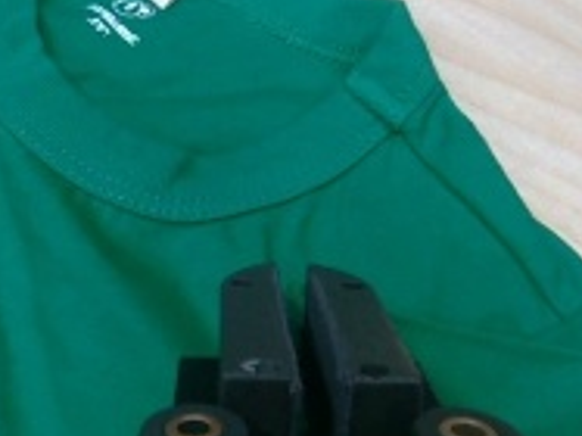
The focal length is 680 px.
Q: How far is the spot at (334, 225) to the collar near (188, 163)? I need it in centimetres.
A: Somewhere around 3.9 cm.
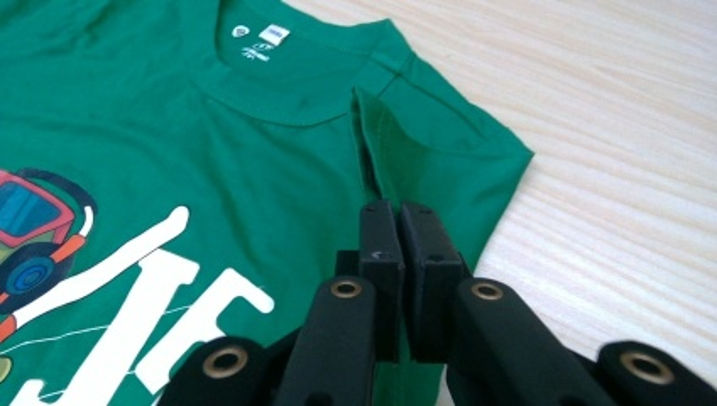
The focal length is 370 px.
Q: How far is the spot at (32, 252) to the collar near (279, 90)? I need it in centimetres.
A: Somewhere around 13.0 cm.
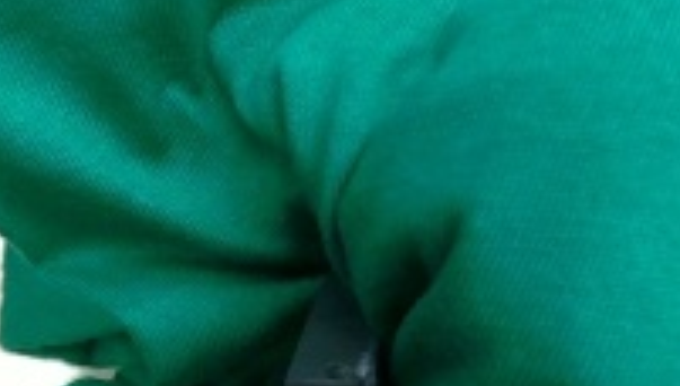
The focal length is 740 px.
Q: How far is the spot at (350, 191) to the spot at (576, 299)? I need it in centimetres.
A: Somewhere around 3.0 cm.
